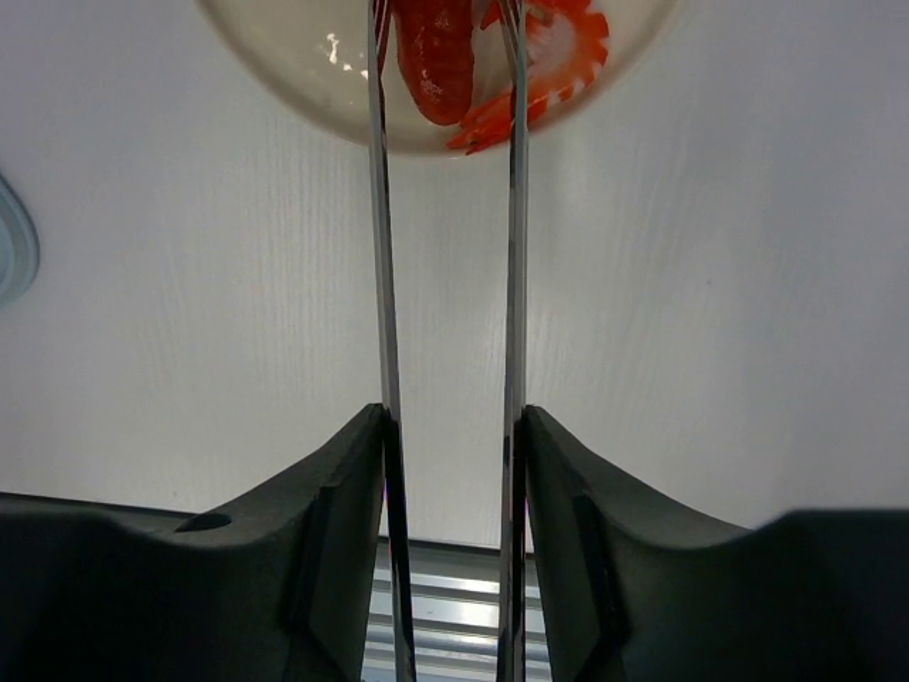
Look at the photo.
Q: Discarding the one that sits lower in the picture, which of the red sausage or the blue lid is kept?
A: the red sausage
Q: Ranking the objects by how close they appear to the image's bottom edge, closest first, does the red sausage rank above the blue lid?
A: no
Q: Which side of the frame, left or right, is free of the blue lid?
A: right
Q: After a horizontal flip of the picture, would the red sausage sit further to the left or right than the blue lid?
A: left
